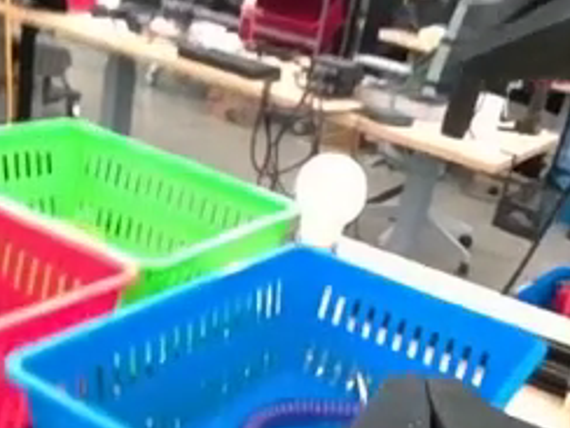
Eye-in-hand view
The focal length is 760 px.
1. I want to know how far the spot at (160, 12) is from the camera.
108.4 in
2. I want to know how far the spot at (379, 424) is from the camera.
3.3 in
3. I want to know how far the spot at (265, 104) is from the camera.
82.7 in
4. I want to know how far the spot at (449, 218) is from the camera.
129.9 in
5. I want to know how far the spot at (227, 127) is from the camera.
147.7 in
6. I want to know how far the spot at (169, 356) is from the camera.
10.1 in
